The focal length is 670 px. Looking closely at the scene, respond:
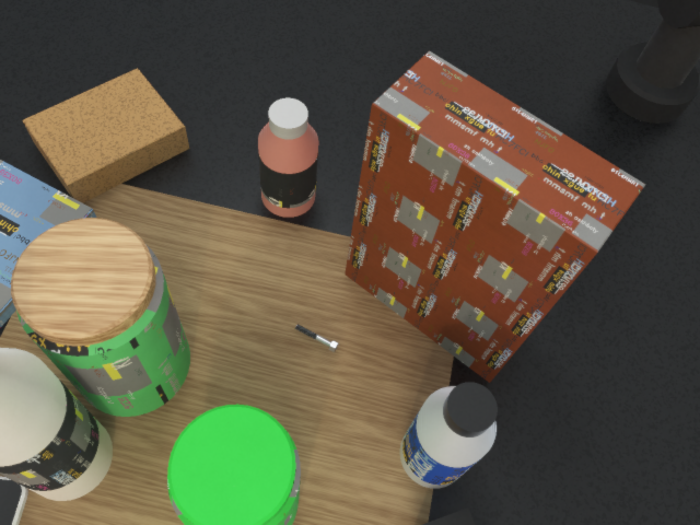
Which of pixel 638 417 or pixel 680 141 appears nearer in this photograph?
pixel 638 417

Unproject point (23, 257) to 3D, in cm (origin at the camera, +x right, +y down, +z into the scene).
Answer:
(-18.8, -0.3, 38.5)

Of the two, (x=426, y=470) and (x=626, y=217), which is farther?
(x=626, y=217)

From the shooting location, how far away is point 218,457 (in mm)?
372

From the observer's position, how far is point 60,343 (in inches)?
14.74

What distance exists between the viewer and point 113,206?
581 millimetres

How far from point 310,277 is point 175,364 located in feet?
0.468

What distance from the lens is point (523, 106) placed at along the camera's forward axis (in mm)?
676

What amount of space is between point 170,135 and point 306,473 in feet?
1.018

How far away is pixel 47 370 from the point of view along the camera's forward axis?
36.7 cm

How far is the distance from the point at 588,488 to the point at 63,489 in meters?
0.372

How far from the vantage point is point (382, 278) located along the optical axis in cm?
52.6

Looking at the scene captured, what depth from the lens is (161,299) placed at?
401 mm

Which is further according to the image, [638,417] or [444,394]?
[638,417]

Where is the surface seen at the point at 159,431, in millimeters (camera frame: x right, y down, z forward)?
(-141, 125, 492)

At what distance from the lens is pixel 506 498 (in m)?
0.490

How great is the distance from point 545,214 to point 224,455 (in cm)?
22.0
